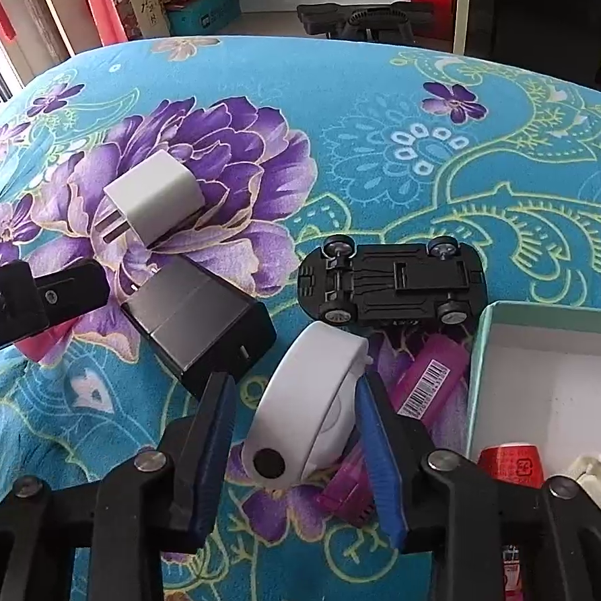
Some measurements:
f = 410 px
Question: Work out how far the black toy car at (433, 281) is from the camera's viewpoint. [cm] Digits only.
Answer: 15.0

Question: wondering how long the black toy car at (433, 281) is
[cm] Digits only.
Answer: 7.5

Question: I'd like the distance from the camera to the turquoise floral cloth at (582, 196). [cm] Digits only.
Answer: 18.6

